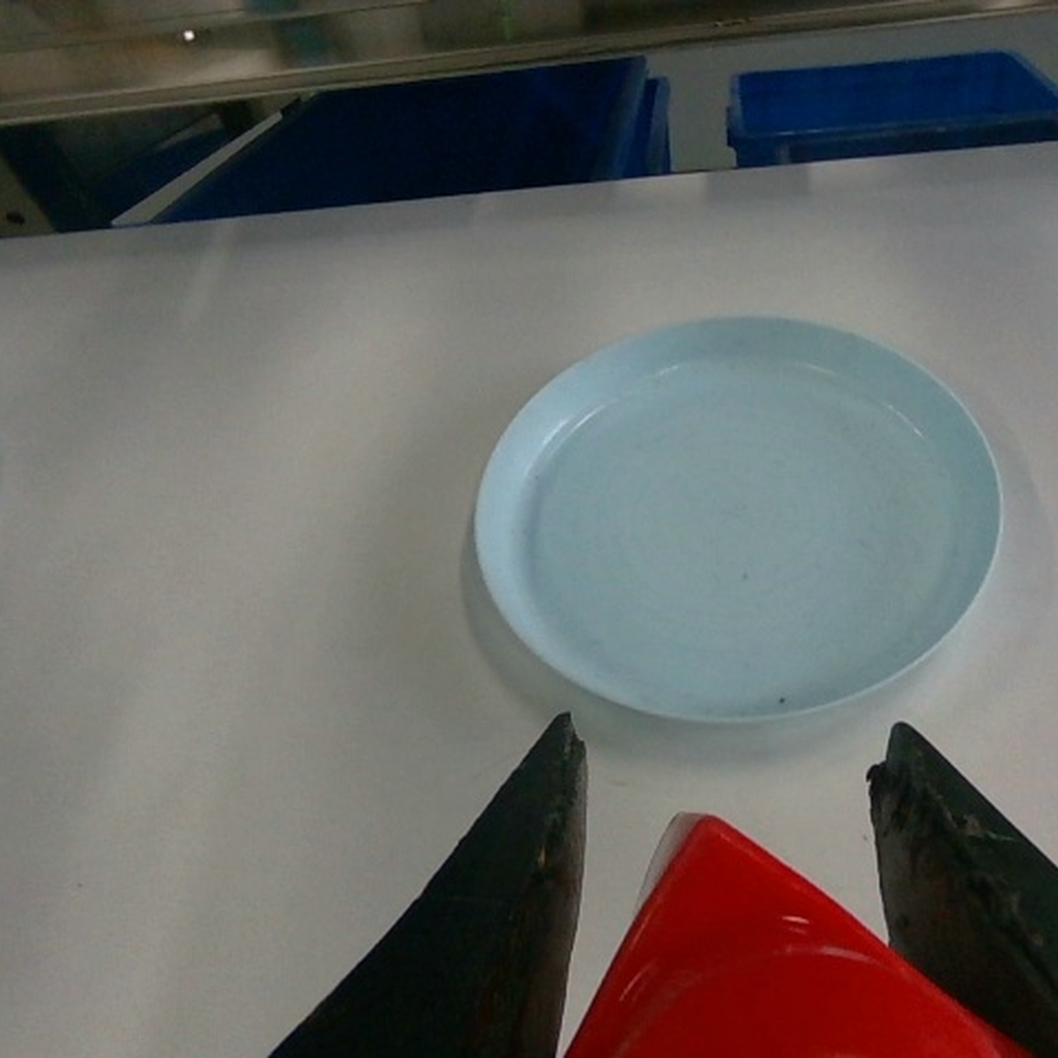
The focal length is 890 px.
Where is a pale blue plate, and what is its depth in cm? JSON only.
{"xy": [737, 516], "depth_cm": 33.3}
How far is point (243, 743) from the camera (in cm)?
30.2
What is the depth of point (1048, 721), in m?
0.28
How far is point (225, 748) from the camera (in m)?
0.30
